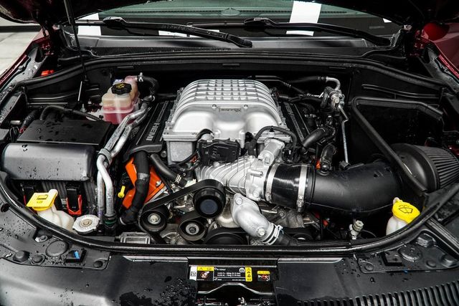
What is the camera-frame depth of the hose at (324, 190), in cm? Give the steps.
Edge pixels: (264, 189), (399, 187)
Real span across the line of sight ~ 40.1 cm
Span in pixels = sqrt((399 - 264)**2 + (189 - 187)**2) = 135 px
Focal length ~ 340 px
Depth = focal length * real span / span in pixels = 340 * 40.1 / 135 = 101.0 cm
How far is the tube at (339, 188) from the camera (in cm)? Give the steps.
Edge pixels: (263, 190), (399, 187)
Real span across the line of sight ~ 40.4 cm
Span in pixels = sqrt((399 - 263)**2 + (190 - 187)**2) = 136 px
Depth = focal length * real span / span in pixels = 340 * 40.4 / 136 = 101.0 cm
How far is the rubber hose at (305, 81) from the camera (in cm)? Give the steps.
Edge pixels: (289, 82), (326, 77)
Real span across the line of sight ~ 15.1 cm
Span in pixels = sqrt((326 - 289)**2 + (82 - 77)**2) = 37 px
Depth = focal length * real span / span in pixels = 340 * 15.1 / 37 = 138.8 cm
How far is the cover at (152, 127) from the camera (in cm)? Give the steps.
Edge pixels: (159, 102), (128, 160)
Real span across the line of sight ~ 23.6 cm
Span in pixels = sqrt((159 - 128)**2 + (160 - 102)**2) = 66 px
Depth = focal length * real span / span in pixels = 340 * 23.6 / 66 = 121.6 cm
